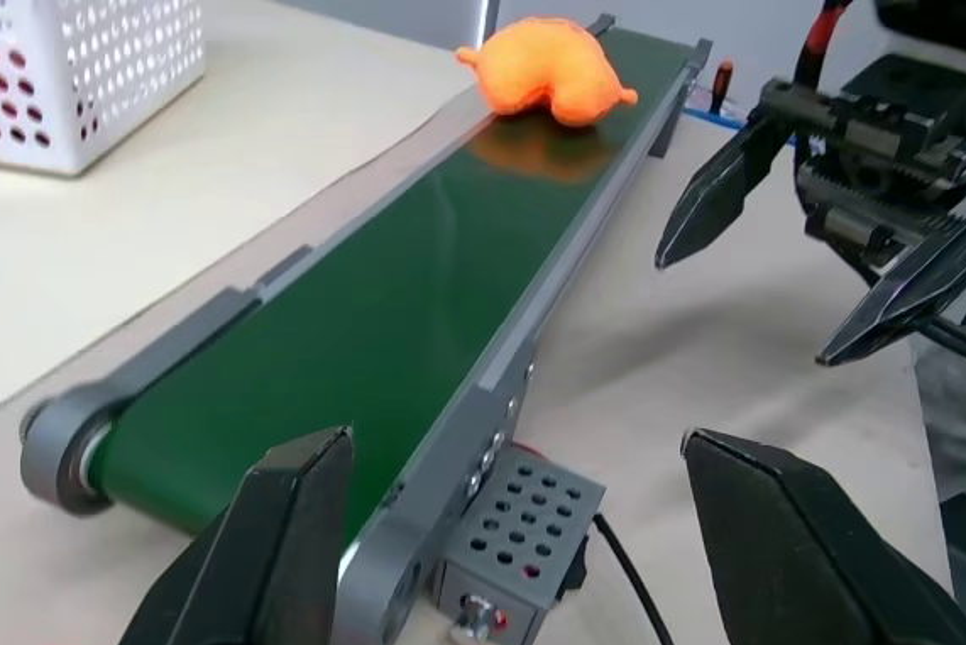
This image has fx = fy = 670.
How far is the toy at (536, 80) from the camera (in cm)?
41.7
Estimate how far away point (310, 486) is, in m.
0.079
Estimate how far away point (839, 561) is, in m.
0.066
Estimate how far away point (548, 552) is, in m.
0.225
